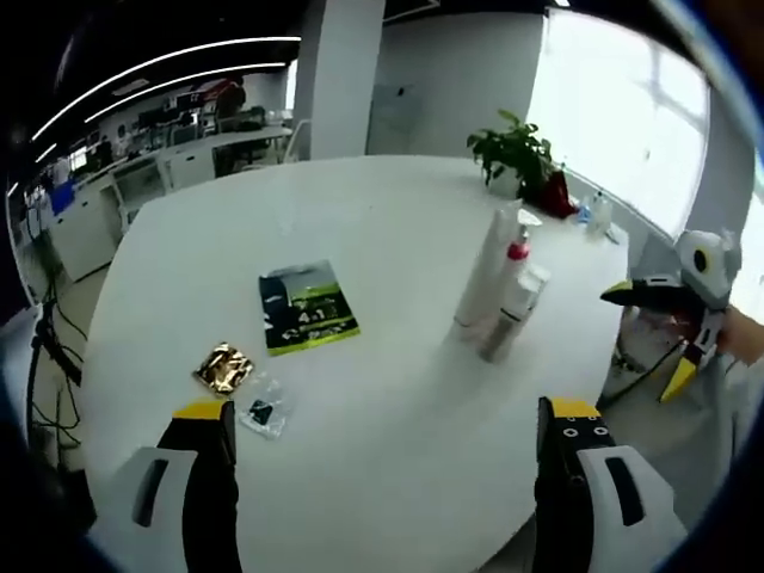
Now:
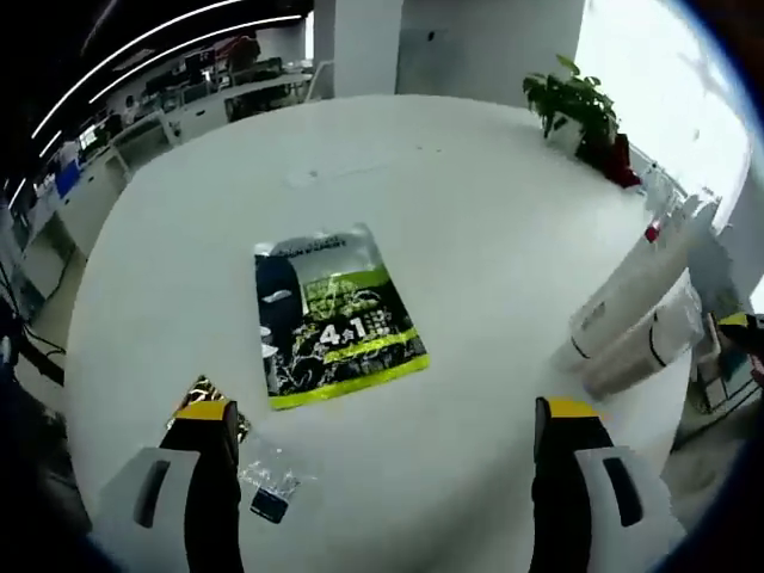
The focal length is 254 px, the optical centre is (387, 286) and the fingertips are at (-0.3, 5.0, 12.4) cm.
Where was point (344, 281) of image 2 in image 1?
[313, 291]
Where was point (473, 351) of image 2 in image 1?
[389, 327]
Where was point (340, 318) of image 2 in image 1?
[310, 309]
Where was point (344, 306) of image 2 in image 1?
[313, 303]
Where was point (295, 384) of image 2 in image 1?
[284, 342]
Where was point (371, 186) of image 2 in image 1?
[332, 236]
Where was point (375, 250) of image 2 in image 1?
[332, 275]
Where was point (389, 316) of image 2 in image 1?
[338, 309]
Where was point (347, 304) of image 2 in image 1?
[315, 302]
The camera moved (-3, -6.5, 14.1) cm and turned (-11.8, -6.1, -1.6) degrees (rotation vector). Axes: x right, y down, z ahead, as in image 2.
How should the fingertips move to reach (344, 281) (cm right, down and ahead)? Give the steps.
Match in image 1: (313, 291)
Lens distortion: small
Corrected for the turn = (313, 291) rotated by (11.8, 6.1, 1.6) degrees = (341, 237)
Parallax in y = 237 - 281 = -44 px
Pixels from centre = 237 - 286 = -49 px
Depth = (focal length * move down - pixels from centre * move ahead) / parallax = (254 * (-6.5) - (-49) * 14.1) / (-44) = (-1651 - (-690.9)) / (-44) = -960.1 / (-44) = 21.8 cm
Right of the camera = (x - centre x) * depth / focal length = (344 - 387) * 21.8 / 254 = -3.7 cm
Down from the camera = (y - centre y) * depth / focal length = (281 - 286) * 21.8 / 254 = -0.4 cm
Offset = (right, down, depth) - fingertips = (-3.7, -0.4, 21.8) - (-0.3, 5.0, 12.4) = (-3.4, -5.4, 9.4) cm
Between the fingers? no
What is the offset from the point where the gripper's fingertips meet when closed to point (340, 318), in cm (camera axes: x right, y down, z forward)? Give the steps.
Match in image 1: (310, 309)
Lens distortion: small
Corrected for the turn = (310, 309) rotated by (11.8, 6.1, 1.6) degrees = (339, 255)
Parallax in y = 255 - 318 = -63 px
Pixels from centre = 255 - 286 = -31 px
Depth = (focal length * move down - pixels from centre * move ahead) / parallax = (254 * (-6.5) - (-31) * 14.1) / (-63) = (-1651 - (-437.1)) / (-63) = -1213.9 / (-63) = 19.3 cm
Right of the camera = (x - centre x) * depth / focal length = (340 - 387) * 19.3 / 254 = -3.6 cm
Down from the camera = (y - centre y) * depth / focal length = (318 - 286) * 19.3 / 254 = 2.4 cm
Offset = (right, down, depth) - fingertips = (-3.6, 2.4, 19.3) - (-0.3, 5.0, 12.4) = (-3.3, -2.6, 6.9) cm
Between the fingers? no
